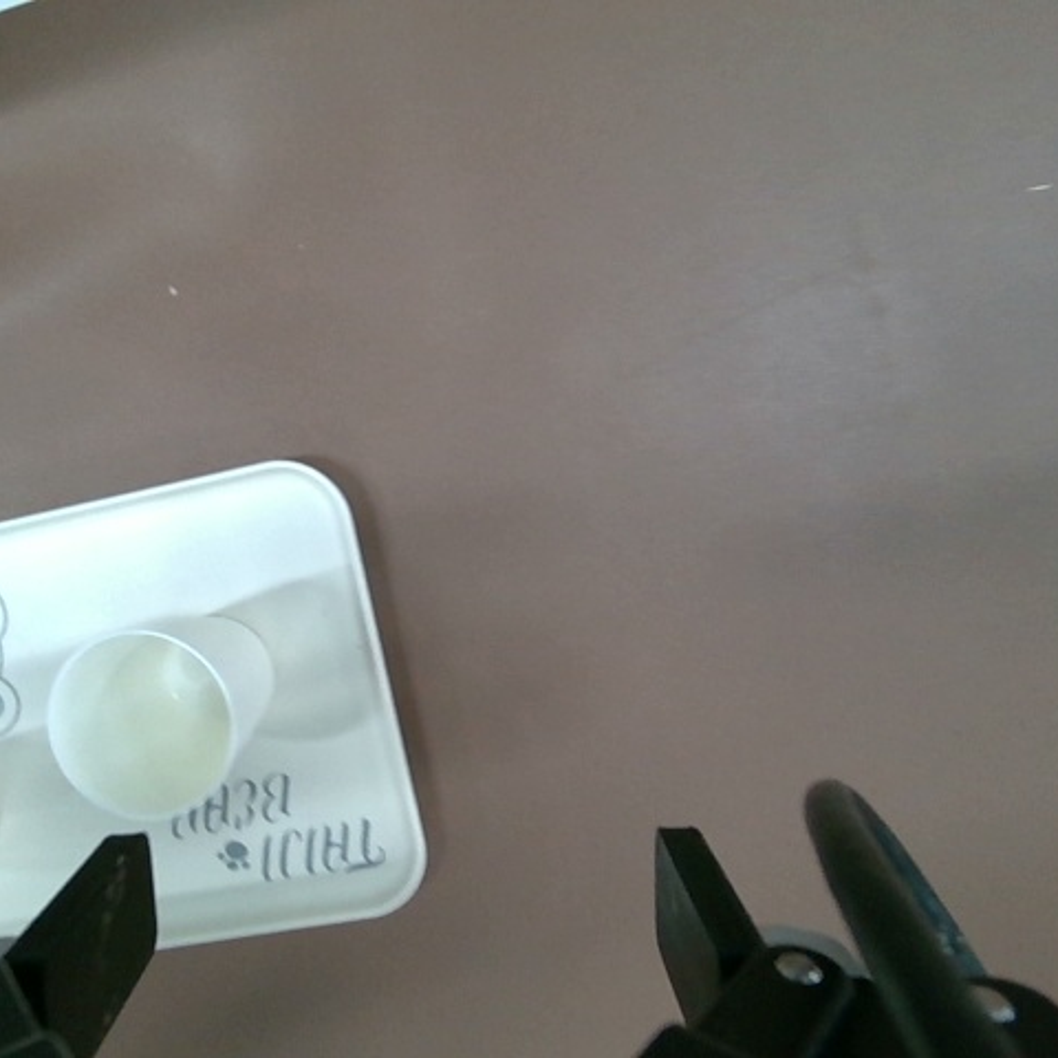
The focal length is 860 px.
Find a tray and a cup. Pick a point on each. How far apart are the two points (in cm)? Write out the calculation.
Tray: pixel (309, 838), depth ≈ 41.4 cm
Cup: pixel (157, 706), depth ≈ 40.7 cm
Gap in the image plane ≈ 9.7 cm
Depth gap = 41.4 - 40.7 = 0.7 cm
Total distance = √(gap in the image plane² + depth gap²) = √(9.7² + 0.7²) = 9.7 cm
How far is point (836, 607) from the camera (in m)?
0.383
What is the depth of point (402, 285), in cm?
38.9
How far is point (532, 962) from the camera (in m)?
0.412
